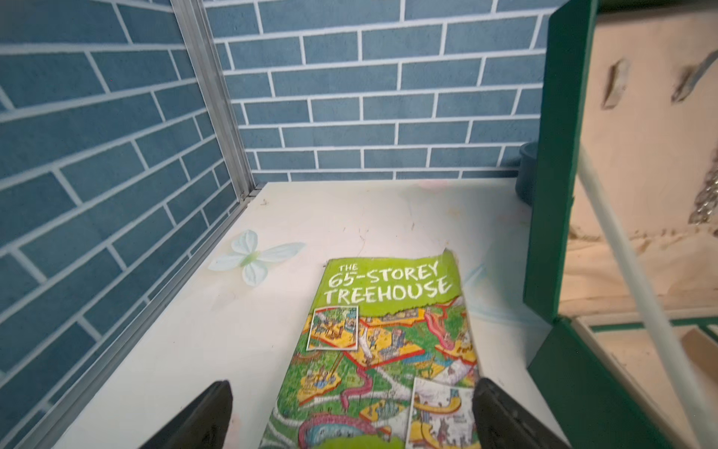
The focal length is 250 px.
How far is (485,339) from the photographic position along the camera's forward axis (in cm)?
21.6

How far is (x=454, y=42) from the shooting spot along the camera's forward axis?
1.213 ft

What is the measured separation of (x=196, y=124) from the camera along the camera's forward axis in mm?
416

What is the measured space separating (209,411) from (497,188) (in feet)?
1.57

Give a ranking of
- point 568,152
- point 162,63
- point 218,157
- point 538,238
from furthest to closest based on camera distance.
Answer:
1. point 218,157
2. point 162,63
3. point 538,238
4. point 568,152

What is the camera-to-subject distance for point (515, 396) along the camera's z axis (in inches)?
7.06

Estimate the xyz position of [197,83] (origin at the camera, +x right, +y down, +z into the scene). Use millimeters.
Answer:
(-252, -242, 413)

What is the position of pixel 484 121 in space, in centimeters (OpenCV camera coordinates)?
(22.4, -18.8, 42.1)

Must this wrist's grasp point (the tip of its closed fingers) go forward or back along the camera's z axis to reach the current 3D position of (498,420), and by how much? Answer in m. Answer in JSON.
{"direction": "back", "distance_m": 0.021}

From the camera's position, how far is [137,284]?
32.5cm

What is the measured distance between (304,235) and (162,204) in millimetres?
210

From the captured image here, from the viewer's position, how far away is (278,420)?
0.15 metres

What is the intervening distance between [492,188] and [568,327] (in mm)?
332

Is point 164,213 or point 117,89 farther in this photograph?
point 164,213

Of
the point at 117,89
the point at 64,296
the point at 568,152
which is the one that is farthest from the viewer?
the point at 117,89

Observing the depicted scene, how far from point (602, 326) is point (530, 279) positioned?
0.04m

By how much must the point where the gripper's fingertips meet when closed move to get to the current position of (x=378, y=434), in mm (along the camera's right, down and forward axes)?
(15, 50, 44)

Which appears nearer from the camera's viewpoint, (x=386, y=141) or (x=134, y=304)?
(x=134, y=304)

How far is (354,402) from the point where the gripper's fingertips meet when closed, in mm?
72

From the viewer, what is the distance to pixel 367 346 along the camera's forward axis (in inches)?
7.24

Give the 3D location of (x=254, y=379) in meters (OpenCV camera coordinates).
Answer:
(-0.077, 0.104, 0.201)

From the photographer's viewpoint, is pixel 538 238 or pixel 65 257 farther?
pixel 65 257

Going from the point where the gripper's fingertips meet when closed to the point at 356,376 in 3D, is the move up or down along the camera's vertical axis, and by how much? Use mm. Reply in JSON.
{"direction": "down", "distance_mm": 34}

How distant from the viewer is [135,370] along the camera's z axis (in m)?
0.21

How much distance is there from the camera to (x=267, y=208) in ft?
1.39

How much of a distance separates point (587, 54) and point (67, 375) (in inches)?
18.50

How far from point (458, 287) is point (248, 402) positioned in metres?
0.18
